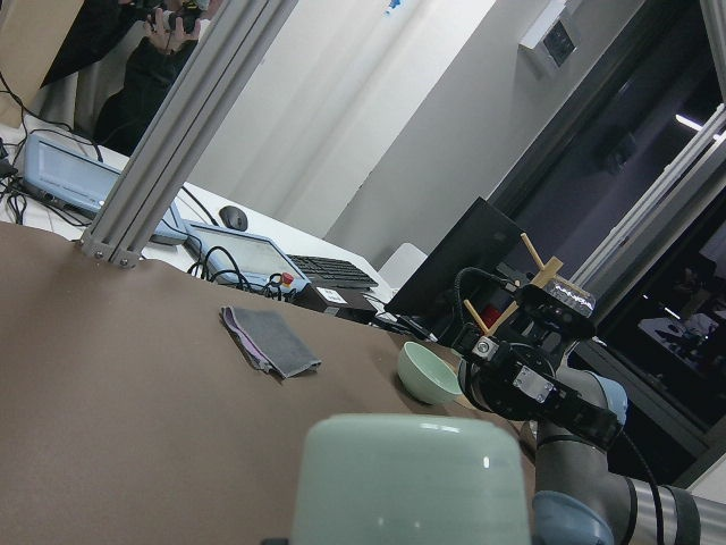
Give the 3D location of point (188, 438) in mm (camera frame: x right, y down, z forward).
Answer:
(-167, 156, 504)

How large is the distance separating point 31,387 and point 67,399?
3.0 centimetres

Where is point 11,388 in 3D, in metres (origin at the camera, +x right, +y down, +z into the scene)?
(-0.284, 0.092, 0.424)

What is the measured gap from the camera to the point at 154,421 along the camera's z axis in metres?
0.494

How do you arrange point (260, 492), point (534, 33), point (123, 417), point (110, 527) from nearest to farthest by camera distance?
point (110, 527) < point (123, 417) < point (260, 492) < point (534, 33)

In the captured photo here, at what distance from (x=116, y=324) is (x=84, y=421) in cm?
15.4

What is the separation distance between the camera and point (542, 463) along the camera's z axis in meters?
0.532

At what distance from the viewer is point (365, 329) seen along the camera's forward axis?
1066 millimetres

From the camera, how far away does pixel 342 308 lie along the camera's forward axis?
121.4cm

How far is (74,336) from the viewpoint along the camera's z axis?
52.1cm

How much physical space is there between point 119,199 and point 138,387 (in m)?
0.242

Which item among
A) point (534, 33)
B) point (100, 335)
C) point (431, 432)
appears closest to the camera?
point (431, 432)

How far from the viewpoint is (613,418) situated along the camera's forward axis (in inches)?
19.64

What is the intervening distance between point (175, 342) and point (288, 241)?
0.983 metres

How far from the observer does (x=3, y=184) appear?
33.66 inches

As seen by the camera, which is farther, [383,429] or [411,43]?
[411,43]

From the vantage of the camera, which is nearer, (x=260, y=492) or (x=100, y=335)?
(x=260, y=492)

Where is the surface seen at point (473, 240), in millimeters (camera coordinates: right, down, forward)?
(250, -80, 1198)

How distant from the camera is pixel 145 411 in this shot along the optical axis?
1.634 ft

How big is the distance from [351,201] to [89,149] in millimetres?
1530

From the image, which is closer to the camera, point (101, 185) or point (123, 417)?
point (123, 417)

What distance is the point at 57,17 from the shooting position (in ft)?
3.257

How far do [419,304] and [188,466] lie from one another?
816 mm
